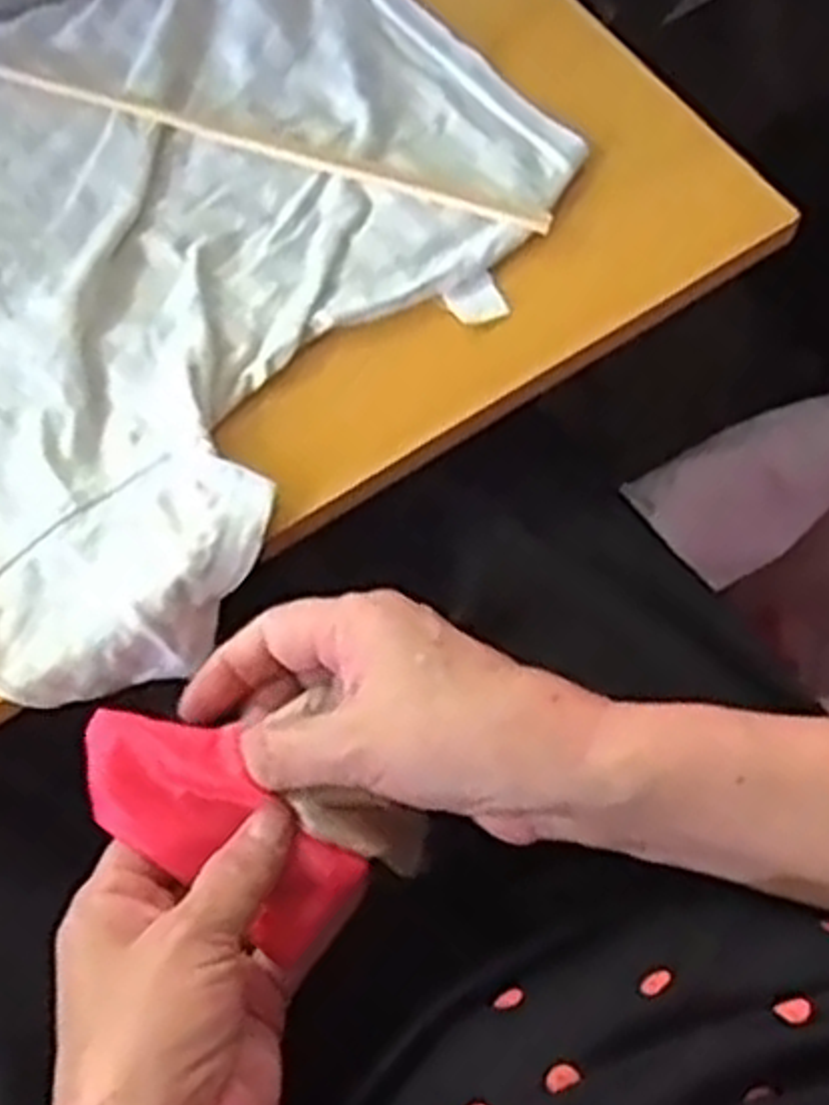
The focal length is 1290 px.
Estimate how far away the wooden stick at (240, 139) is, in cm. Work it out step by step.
Edge pixels: (0, 66), (551, 227)
True size ≈ 22.5 cm
Size in pixels = √((551 - 0)² + (227 - 66)²) = 574 px
Depth = focal length × true size / size in pixels = 1290 × 22.5 / 574 = 50.6 cm
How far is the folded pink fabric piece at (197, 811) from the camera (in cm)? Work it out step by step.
Edge pixels: (92, 716), (345, 914)
True size ≈ 10.1 cm
Size in pixels = √((345 - 92)² + (914 - 716)²) = 321 px
Depth = focal length × true size / size in pixels = 1290 × 10.1 / 321 = 40.6 cm
